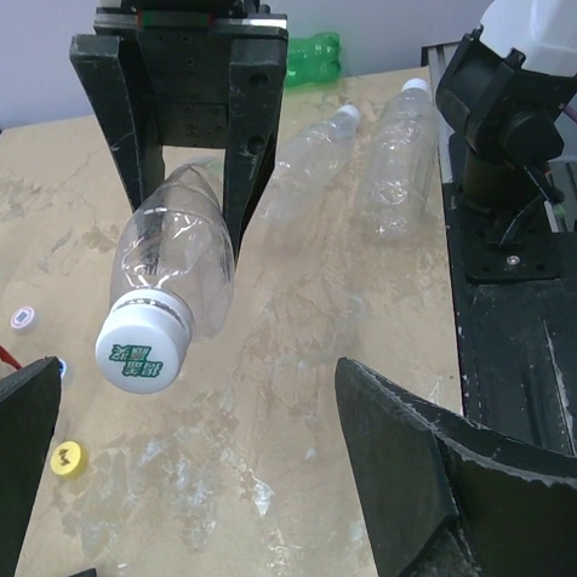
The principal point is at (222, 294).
Operator: Where would the green bottle be in the camera's coordinate system (x right, y down, z forward)? Give x, y, z in centimetres.
Robot: 12.1, -31.4, 62.2
